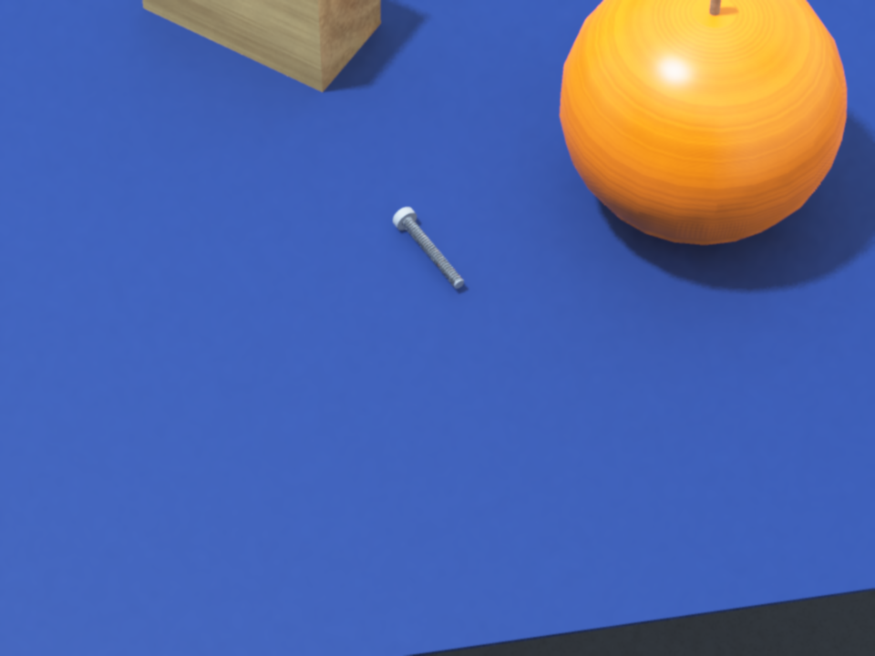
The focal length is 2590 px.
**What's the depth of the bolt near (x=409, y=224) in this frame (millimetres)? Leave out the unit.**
629

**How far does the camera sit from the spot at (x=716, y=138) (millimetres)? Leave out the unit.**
584

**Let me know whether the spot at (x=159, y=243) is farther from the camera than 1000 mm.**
nope

